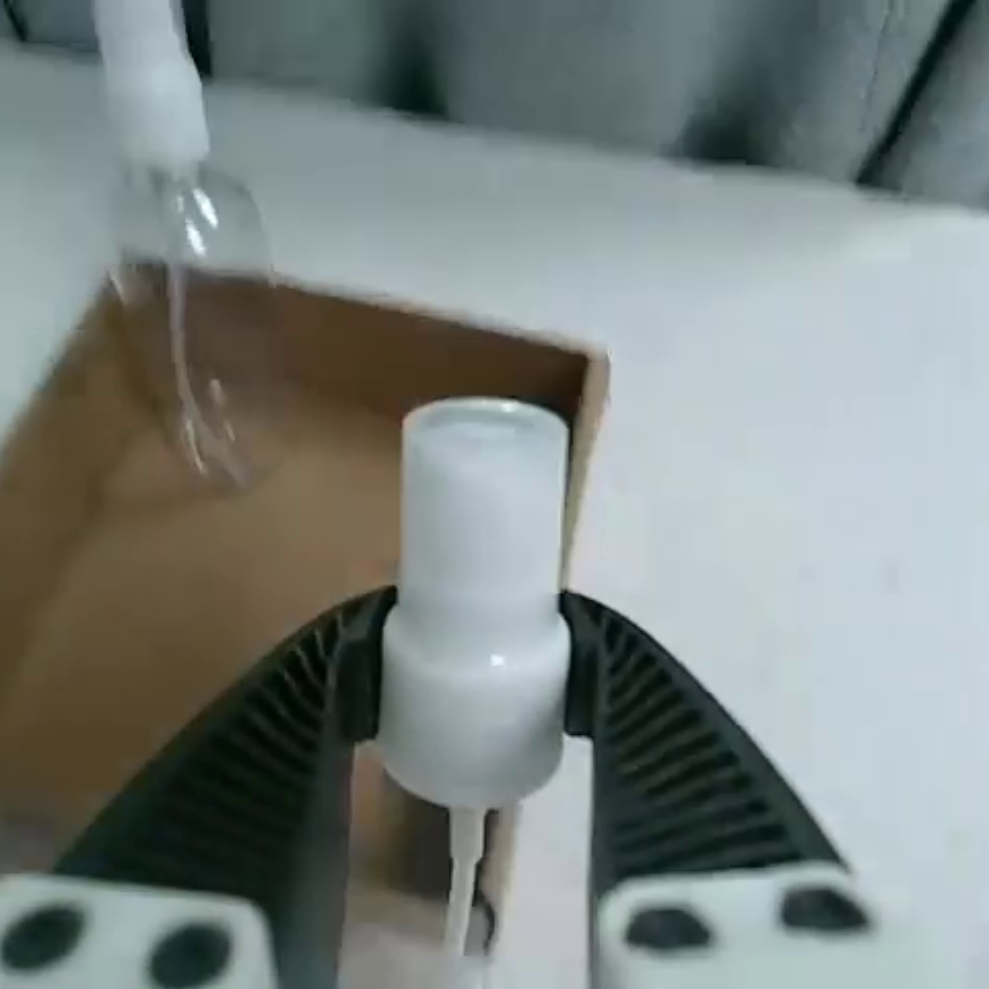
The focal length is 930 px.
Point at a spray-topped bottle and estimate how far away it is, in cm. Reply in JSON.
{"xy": [186, 221], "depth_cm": 24.5}
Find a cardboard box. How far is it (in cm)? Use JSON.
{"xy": [99, 592], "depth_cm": 28.9}
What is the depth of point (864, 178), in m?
0.447
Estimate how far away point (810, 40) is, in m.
0.386
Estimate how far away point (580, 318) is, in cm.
38.6
